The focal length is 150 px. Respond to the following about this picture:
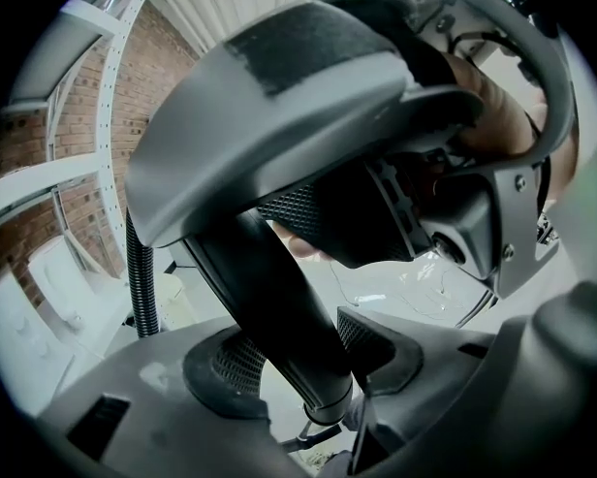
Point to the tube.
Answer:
(282, 321)

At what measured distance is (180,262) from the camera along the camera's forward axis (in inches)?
50.62

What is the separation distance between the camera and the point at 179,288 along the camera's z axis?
0.650 metres

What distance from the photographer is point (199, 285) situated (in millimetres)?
1084

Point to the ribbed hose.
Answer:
(141,272)

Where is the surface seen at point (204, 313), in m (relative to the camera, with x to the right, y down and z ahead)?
(-0.665, 0.525, 0.866)

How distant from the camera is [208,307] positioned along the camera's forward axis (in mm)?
916

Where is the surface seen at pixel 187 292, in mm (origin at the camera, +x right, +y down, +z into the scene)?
(-908, 437, 1000)

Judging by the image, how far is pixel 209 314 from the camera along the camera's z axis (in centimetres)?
87.2

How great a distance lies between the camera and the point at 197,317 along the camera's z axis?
83.0 cm

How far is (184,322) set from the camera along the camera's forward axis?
68.5 centimetres

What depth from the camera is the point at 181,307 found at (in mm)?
675
